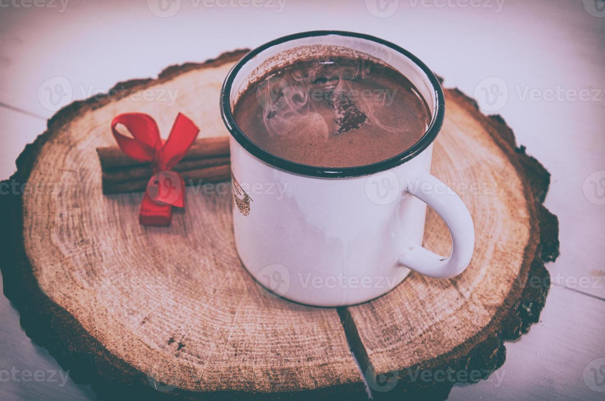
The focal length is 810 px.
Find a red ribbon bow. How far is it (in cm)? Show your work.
Location: (160, 161)
Edge pixels: (148, 115), (167, 225)
Apparent size = sqrt((167 - 148)^2 + (225 - 115)^2) = 112 px
True size ≈ 4.9 cm
Depth = focal length * true size / apparent size = 810 * 4.9 / 112 = 35.4 cm
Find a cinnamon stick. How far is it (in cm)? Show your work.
Location: (189, 167)
Edge pixels: (101, 173), (228, 158)
Apparent size = sqrt((228 - 101)^2 + (173 - 158)^2) = 128 px
True size ≈ 5.8 cm
Depth = focal length * true size / apparent size = 810 * 5.8 / 128 = 36.7 cm
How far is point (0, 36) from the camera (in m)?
0.484
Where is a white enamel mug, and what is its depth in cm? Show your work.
Location: (339, 202)
Edge pixels: (279, 40), (378, 294)
Apparent size = sqrt((378 - 279)^2 + (294 - 40)^2) = 273 px
True size ≈ 10.4 cm
Depth = focal length * true size / apparent size = 810 * 10.4 / 273 = 30.9 cm
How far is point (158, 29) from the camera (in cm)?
50.3
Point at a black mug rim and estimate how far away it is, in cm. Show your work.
Location: (325, 170)
Edge pixels: (222, 110), (442, 122)
Apparent size = sqrt((442 - 222)^2 + (122 - 110)^2) = 220 px
True size ≈ 7.9 cm
Depth = focal length * true size / apparent size = 810 * 7.9 / 220 = 29.1 cm
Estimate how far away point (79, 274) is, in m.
0.337
